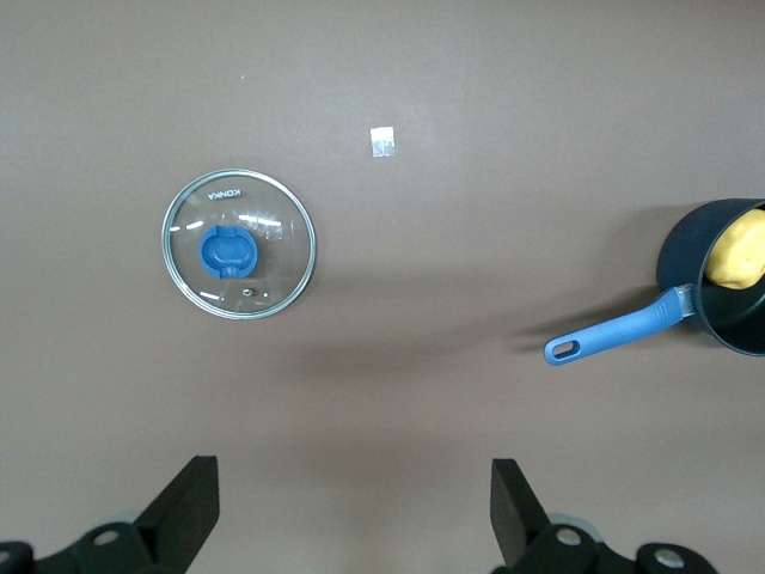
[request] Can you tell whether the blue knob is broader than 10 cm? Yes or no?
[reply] no
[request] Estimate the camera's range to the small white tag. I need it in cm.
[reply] 50.4 cm
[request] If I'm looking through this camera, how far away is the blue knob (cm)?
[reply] 47.7 cm
